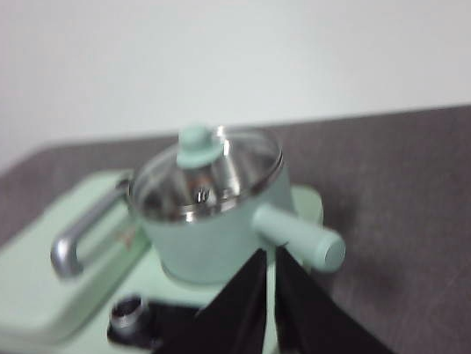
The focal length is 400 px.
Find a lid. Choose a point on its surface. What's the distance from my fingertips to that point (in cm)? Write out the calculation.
Where the fingertips would meet: at (272, 261), depth ≈ 12.3 cm
Lid: at (213, 169), depth ≈ 36.8 cm
Forward = object depth - fingertip depth = 36.8 - 12.3 = 24.5 cm
Right of the fingertips ≈ -5.2 cm
Down from the fingertips ≈ -2.6 cm
Total distance = √(forward² + right² + down²) = √(24.5² + (-5.2)² + (-2.6)²) = 25.2 cm
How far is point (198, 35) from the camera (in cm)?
78.4
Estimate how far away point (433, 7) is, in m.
0.633
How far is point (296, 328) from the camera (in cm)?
8.0
